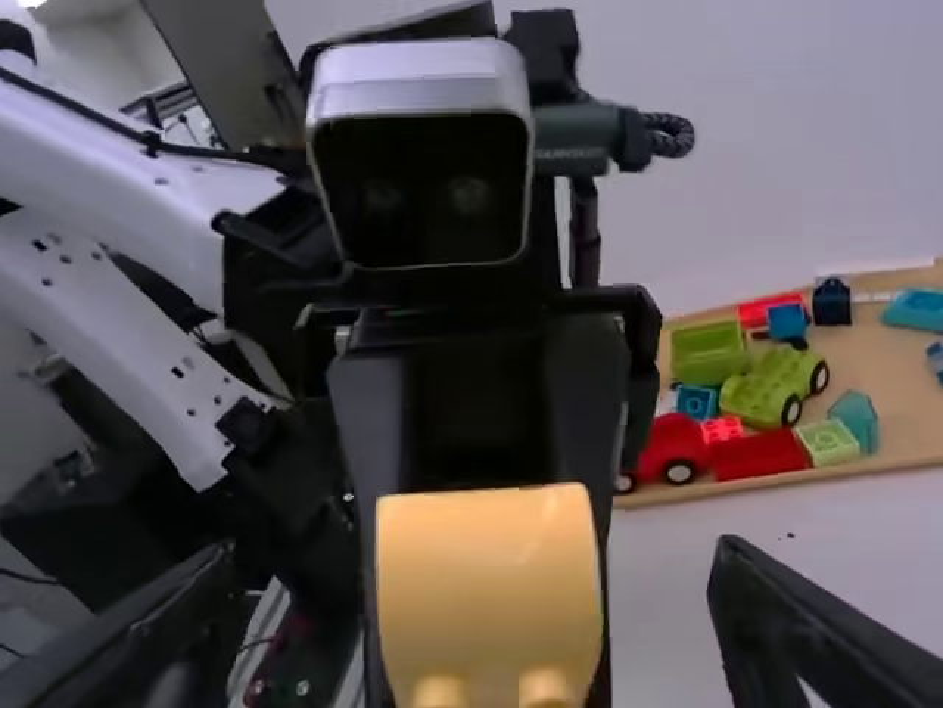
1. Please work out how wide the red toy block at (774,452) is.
Around 1.2 inches.
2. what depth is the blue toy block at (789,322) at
Around 21.9 inches.
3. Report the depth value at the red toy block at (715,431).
Around 18.6 inches.
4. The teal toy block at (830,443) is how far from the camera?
Around 16.7 inches.
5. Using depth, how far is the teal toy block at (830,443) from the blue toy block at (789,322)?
Around 6.7 inches.
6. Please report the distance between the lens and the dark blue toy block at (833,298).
Around 21.7 inches.
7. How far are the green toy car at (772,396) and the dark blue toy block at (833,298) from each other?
Around 5.8 inches.
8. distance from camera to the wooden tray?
Around 19.4 inches.
